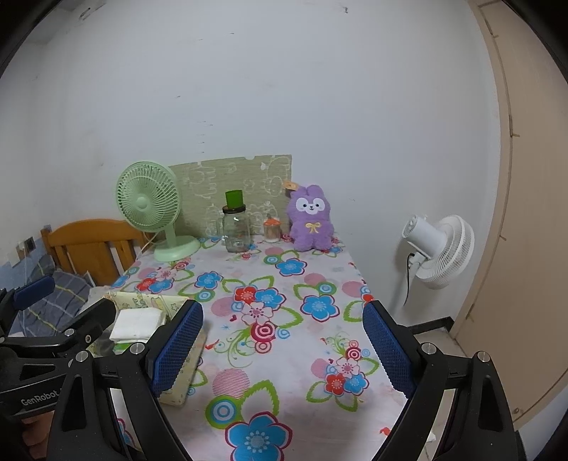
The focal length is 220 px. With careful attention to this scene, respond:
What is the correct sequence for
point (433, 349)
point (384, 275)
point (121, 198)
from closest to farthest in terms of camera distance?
point (433, 349)
point (121, 198)
point (384, 275)

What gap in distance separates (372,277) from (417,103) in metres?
0.757

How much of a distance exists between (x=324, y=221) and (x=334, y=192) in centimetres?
15.0

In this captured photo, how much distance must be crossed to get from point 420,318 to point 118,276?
1643 mm

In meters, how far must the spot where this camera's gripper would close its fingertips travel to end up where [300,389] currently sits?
0.222

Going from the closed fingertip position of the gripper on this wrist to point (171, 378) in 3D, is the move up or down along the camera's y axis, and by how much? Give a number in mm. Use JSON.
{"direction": "down", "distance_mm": 20}

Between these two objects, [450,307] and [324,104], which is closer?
[324,104]

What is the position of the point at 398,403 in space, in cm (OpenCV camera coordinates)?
(16.4, 22.8, 21.4)

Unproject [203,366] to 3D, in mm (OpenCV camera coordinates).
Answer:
(-127, 202, 298)

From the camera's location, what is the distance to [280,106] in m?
0.615

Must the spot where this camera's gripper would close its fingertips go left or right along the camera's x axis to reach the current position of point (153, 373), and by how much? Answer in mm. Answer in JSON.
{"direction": "left", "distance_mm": 49}

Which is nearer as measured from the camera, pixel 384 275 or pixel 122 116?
pixel 122 116

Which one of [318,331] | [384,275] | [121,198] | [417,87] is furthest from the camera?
[384,275]

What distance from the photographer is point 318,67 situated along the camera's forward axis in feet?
1.812

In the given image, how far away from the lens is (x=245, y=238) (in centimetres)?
66.7

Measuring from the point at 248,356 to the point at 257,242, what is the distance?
0.451 m

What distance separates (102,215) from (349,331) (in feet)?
3.416

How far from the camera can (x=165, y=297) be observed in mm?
315

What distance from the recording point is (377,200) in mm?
752

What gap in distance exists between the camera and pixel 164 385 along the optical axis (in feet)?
0.207

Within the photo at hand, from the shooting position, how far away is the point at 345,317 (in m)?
0.396

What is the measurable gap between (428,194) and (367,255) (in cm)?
37.0

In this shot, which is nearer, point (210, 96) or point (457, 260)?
point (457, 260)

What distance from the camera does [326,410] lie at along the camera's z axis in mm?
228

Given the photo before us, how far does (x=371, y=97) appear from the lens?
59.2cm

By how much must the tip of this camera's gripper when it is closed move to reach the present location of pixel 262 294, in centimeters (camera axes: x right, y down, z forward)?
(-4.4, 7.9, 34.9)

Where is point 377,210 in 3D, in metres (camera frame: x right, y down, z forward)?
(0.360, -0.121, 0.766)
